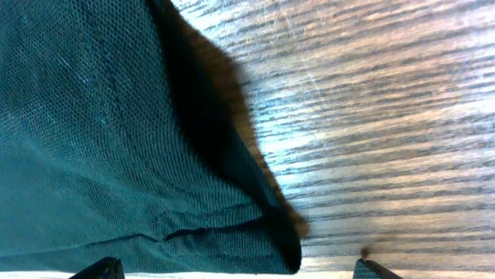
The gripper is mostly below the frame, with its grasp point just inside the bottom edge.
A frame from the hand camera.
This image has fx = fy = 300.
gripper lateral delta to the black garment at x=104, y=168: 3.7 cm to the left.
